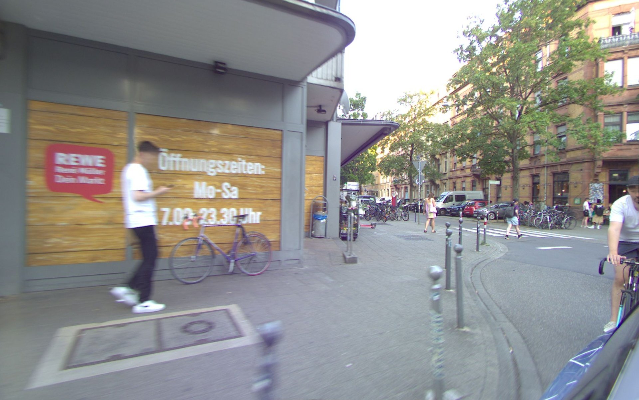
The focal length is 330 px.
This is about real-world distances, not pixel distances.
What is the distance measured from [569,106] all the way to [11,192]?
33.0 m

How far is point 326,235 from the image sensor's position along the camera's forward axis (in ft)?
31.2

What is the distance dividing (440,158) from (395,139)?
820 cm

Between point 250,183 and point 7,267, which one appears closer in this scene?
point 7,267

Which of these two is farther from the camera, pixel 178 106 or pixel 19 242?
pixel 178 106

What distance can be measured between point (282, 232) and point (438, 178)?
47342 millimetres

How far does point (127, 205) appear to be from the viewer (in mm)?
3730

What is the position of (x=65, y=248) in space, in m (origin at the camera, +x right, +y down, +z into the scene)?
(-3.46, 0.69, 4.57)

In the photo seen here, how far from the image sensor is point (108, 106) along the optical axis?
4.78 m

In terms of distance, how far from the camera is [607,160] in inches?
930

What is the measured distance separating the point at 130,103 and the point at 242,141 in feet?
5.72

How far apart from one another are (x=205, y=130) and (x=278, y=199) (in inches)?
66.3

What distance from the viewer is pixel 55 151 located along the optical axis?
14.9ft

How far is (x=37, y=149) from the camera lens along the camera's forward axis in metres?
4.44

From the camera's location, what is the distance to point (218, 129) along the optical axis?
555 centimetres

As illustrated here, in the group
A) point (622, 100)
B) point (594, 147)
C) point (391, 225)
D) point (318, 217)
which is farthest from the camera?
point (622, 100)

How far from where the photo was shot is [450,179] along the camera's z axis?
46.4 m

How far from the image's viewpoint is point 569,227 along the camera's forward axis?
18161mm

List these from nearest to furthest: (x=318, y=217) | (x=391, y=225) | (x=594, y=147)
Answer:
(x=318, y=217), (x=391, y=225), (x=594, y=147)

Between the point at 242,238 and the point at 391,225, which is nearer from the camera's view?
the point at 242,238

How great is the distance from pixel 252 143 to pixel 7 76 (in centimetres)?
329

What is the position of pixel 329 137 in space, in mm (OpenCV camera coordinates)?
(416, -1662, 9753)

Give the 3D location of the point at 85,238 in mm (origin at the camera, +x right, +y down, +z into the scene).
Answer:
(-3261, 574, 4679)
